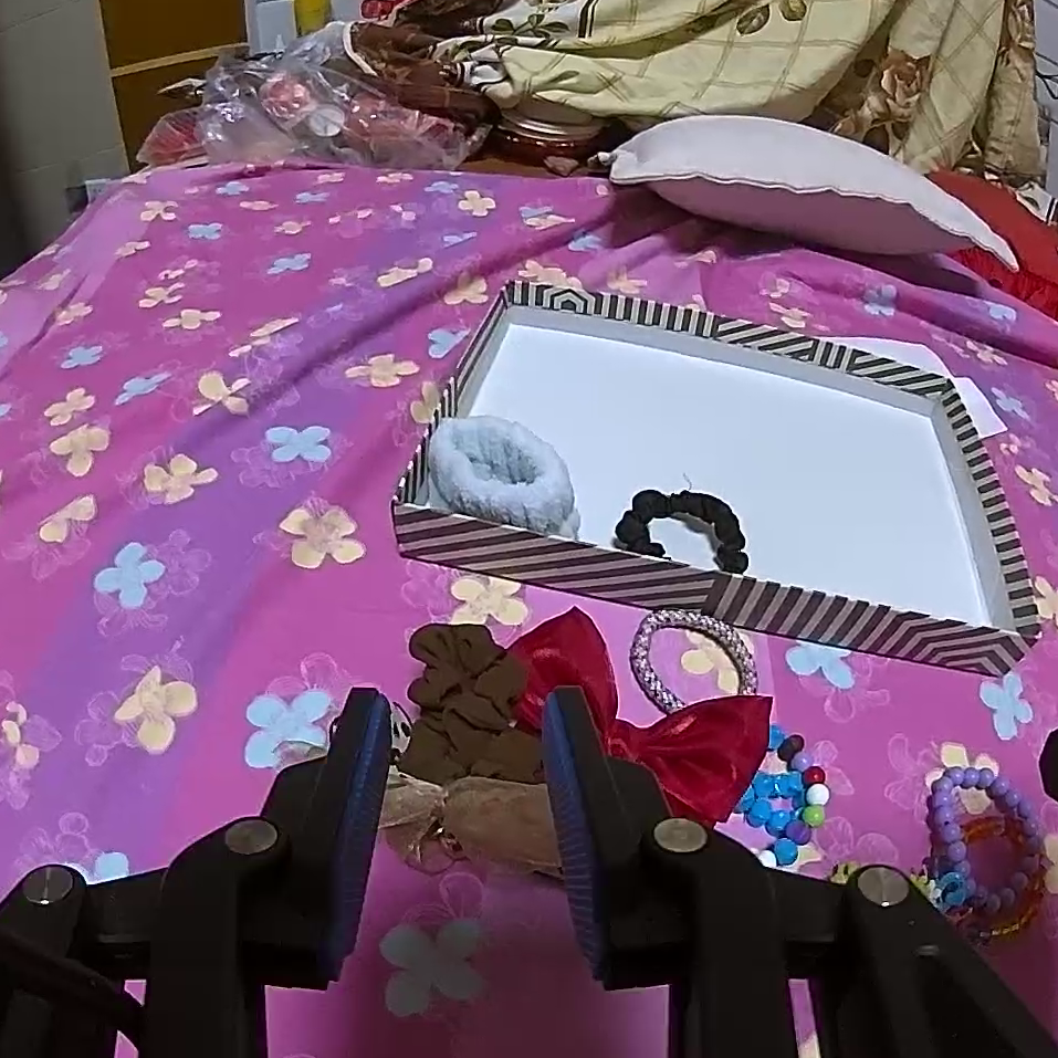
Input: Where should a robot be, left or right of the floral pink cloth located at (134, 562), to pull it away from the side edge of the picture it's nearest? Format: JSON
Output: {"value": "right"}
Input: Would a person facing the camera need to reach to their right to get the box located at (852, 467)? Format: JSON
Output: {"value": "no"}
